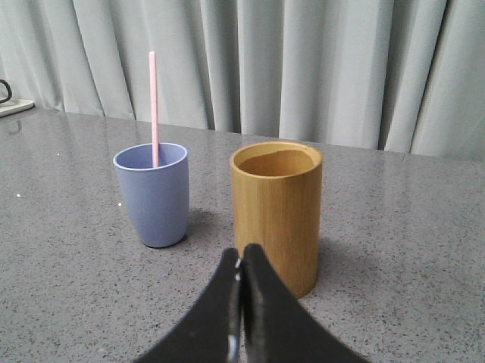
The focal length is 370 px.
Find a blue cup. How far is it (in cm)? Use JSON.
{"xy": [155, 192], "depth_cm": 38.3}
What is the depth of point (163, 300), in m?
0.352
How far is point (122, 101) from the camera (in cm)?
88.4
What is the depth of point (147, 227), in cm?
40.9
